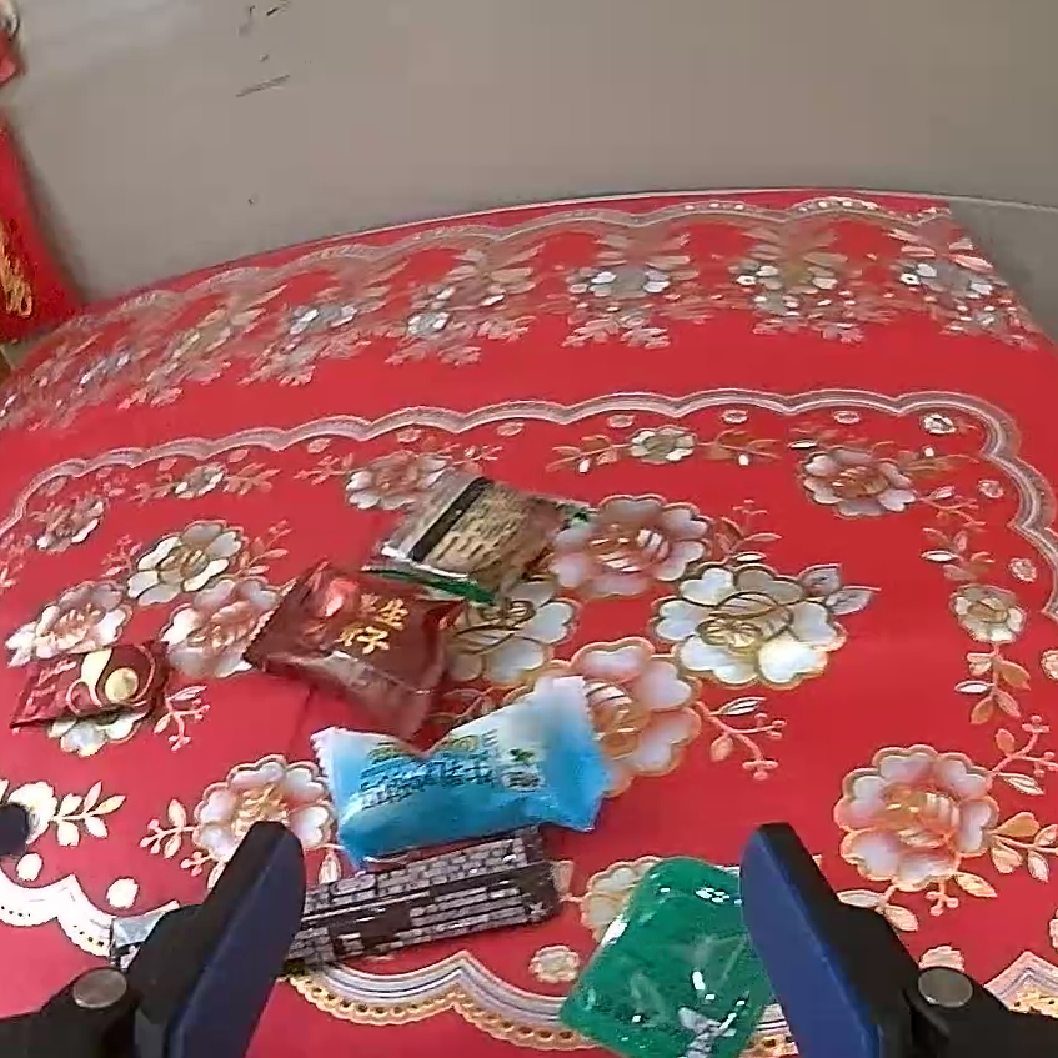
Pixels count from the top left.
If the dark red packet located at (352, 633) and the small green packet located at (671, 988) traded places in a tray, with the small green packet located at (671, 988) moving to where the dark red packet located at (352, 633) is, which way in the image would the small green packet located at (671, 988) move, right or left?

left

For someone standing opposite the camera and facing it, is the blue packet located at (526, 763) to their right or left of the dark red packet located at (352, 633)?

left

